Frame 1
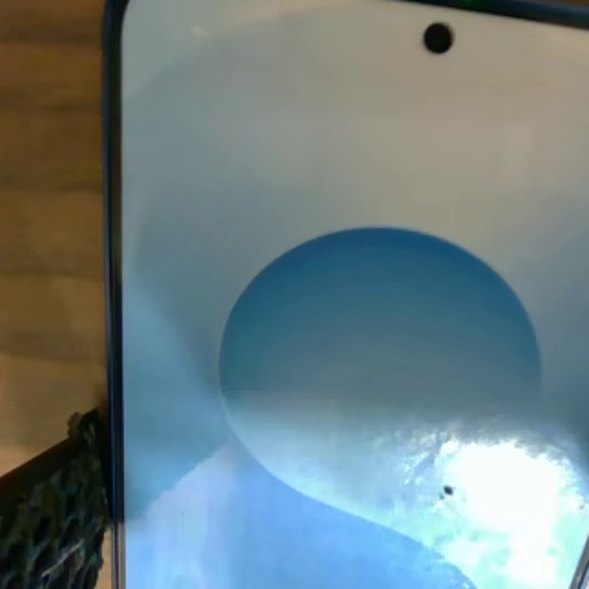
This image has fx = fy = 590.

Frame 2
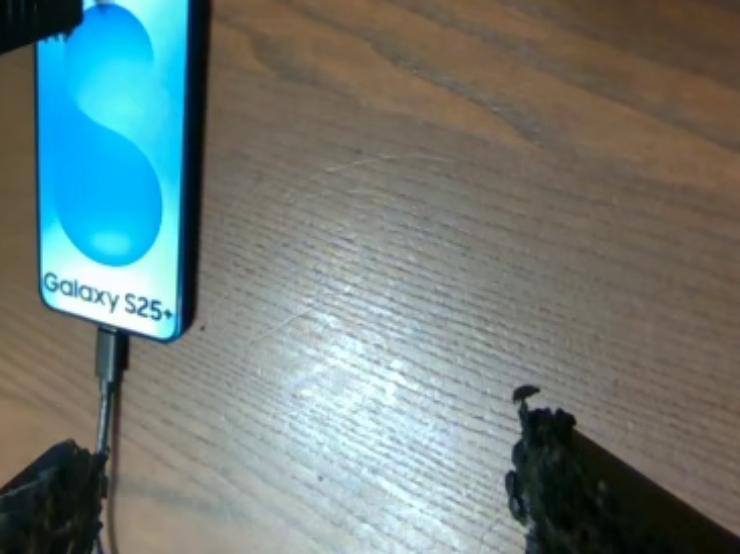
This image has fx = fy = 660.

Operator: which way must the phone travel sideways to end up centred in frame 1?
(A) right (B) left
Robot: B
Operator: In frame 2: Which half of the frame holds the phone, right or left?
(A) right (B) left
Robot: B
